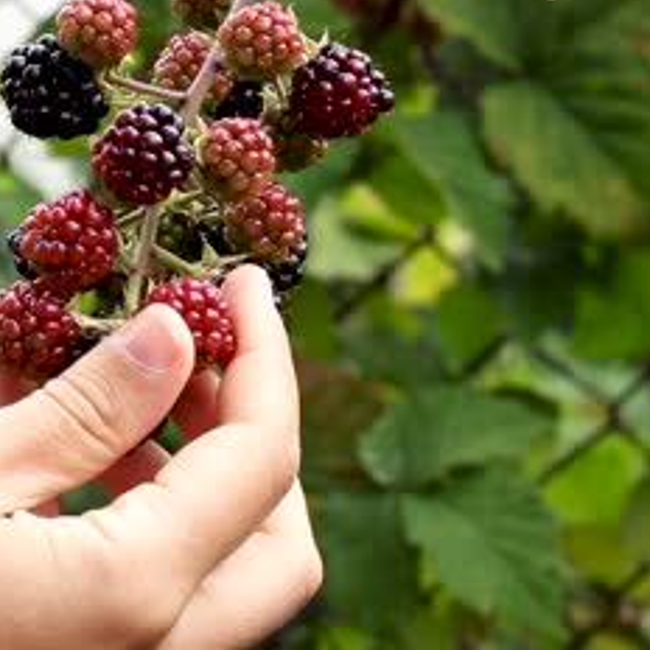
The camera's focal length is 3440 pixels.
Could you estimate how far the blackberry cluster located at (169, 166) is from the camera?
A) 21.9 inches
B) 67.6 inches
C) 38.5 inches
D) 118.7 inches
=> A
Need the farther of the unripe red blackberry located at (337, 93) and the green leaf located at (592, 141) from the camera.
A) the unripe red blackberry
B) the green leaf
=> B
Is the ripe black blackberry located at (51, 91) more remote from the camera than the point at (491, 147)?
A) Yes
B) No
=> B
